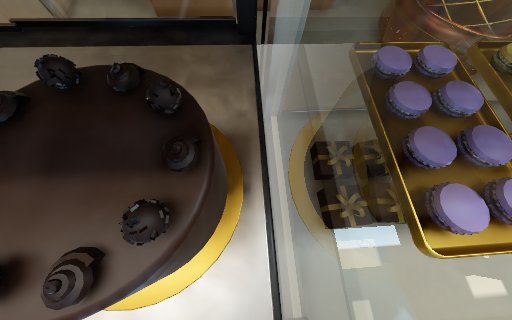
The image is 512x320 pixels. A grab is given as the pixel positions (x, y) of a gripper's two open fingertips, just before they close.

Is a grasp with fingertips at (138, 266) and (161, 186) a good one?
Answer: Yes

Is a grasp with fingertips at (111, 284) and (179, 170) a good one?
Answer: Yes

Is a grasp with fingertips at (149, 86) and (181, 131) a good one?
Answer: Yes

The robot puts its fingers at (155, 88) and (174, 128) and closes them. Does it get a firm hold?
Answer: Yes

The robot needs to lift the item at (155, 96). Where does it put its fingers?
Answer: [[149, 124], [186, 85]]

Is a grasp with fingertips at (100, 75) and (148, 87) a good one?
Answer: Yes

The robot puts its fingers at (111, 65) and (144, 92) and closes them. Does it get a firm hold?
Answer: Yes

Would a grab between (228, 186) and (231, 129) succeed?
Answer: No

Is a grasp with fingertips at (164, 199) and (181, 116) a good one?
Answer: No

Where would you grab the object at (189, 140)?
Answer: [[148, 154], [214, 154]]

